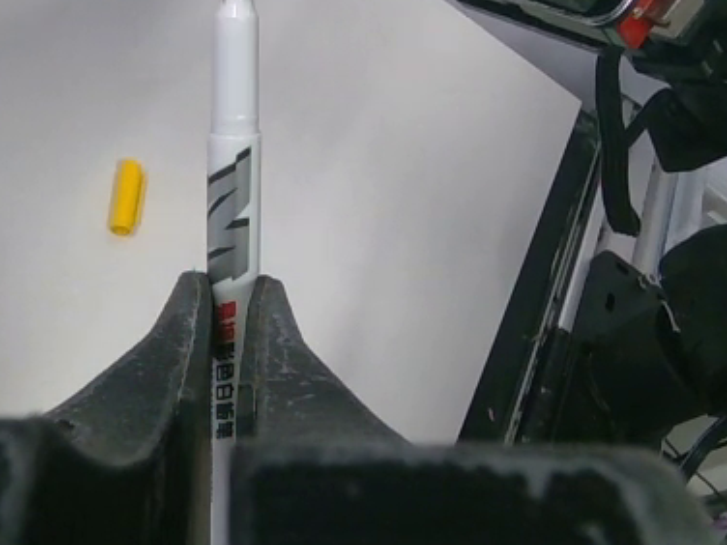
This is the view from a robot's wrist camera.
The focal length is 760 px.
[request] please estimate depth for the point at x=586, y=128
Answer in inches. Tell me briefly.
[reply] Maybe 24.5 inches.
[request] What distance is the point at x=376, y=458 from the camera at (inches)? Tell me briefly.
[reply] 1.4 inches.
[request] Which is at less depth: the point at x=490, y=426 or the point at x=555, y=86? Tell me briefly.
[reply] The point at x=490, y=426 is closer.
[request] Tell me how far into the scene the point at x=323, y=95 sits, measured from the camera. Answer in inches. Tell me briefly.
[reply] 19.4 inches, roughly.
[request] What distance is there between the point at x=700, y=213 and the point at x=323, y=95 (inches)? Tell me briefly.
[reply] Close to 13.0 inches.
